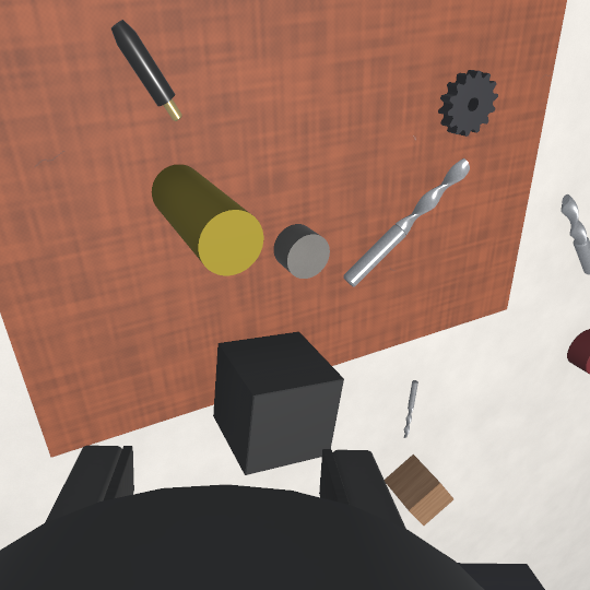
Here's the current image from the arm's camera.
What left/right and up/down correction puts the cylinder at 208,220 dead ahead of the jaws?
0.9 cm to the left, 2.8 cm up
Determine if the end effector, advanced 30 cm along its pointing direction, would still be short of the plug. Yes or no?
No
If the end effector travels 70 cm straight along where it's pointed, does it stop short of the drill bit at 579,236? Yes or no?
No
